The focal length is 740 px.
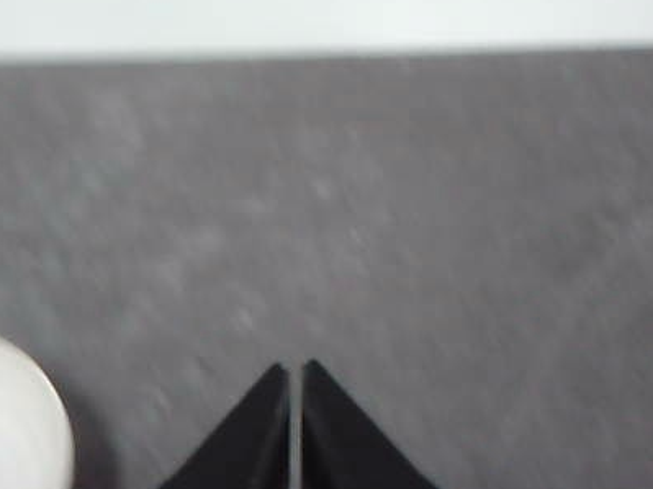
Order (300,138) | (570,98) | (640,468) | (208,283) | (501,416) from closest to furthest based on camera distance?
(640,468)
(501,416)
(208,283)
(300,138)
(570,98)

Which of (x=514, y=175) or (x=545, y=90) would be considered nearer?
(x=514, y=175)

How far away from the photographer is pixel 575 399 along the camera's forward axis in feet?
1.038

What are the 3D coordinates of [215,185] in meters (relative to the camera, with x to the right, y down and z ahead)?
(-0.075, -0.040, 0.492)

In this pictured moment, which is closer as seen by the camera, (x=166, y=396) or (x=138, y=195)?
(x=166, y=396)

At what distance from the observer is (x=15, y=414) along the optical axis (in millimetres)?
298

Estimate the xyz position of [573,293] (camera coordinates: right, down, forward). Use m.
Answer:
(0.123, 0.024, 0.378)

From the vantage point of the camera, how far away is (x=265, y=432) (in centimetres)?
9.7

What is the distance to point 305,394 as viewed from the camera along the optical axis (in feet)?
0.356

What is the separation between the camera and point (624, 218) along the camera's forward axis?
0.439 metres

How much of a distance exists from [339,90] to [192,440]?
40.1cm

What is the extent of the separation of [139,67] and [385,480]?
0.678 m

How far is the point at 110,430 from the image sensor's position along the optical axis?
1.004 feet

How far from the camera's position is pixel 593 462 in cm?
28.8

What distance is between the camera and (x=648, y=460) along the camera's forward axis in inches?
11.37

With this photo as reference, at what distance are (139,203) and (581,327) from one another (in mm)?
275

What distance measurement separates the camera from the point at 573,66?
0.667 meters

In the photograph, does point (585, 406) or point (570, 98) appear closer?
point (585, 406)

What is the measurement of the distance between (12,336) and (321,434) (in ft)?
1.007

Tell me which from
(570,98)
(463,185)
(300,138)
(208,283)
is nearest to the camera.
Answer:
(208,283)

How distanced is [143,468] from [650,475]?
190mm

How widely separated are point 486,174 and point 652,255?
123mm

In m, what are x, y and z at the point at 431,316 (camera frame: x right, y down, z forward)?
(0.051, 0.035, 0.365)
